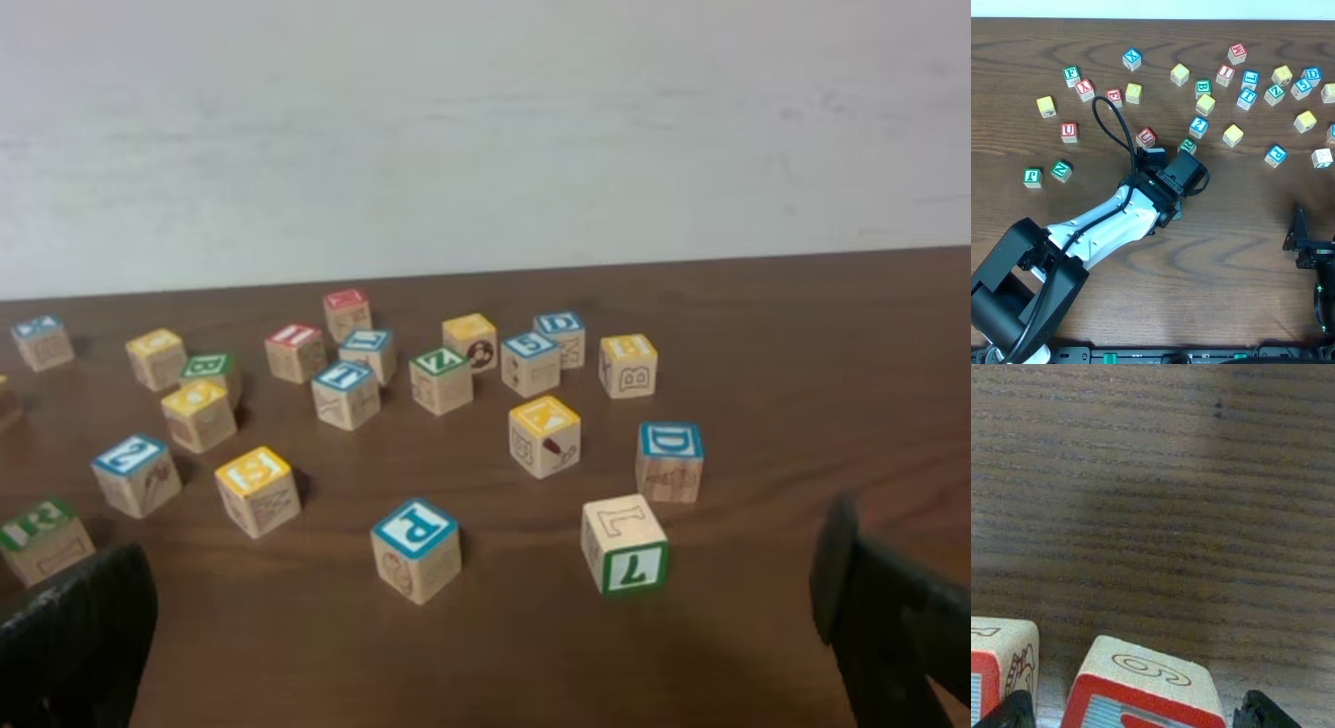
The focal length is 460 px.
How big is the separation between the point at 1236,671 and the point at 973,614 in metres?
0.068

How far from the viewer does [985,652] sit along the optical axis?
8.5 cm

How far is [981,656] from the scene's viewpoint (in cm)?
8.5

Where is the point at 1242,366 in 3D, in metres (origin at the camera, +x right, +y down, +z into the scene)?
(0.021, -0.043, 0.112)

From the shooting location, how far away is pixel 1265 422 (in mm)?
113

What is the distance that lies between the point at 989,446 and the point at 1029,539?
0.99 inches

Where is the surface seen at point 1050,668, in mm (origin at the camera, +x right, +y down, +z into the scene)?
(-26, 31, 115)

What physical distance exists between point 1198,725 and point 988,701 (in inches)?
1.58

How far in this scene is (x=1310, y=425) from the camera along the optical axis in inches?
4.45

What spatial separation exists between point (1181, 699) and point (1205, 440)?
61mm

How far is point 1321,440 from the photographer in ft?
0.371

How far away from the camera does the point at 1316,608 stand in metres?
0.115

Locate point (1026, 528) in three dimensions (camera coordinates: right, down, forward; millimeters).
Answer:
(-32, -4, 114)

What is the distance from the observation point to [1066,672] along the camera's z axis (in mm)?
115

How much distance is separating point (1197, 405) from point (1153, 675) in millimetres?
64

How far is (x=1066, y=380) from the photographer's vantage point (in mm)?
112

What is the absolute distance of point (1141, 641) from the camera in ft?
0.378

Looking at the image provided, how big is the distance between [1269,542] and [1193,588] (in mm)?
22
